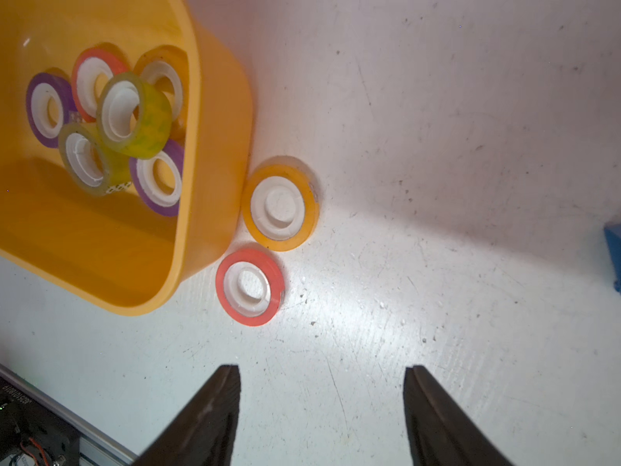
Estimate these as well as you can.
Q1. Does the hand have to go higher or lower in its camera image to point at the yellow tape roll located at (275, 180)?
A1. Shift up.

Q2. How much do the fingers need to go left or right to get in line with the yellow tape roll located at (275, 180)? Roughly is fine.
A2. I'd say 4 cm left.

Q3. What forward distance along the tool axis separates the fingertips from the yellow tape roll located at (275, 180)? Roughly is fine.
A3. Roughly 10 cm ahead of the tips.

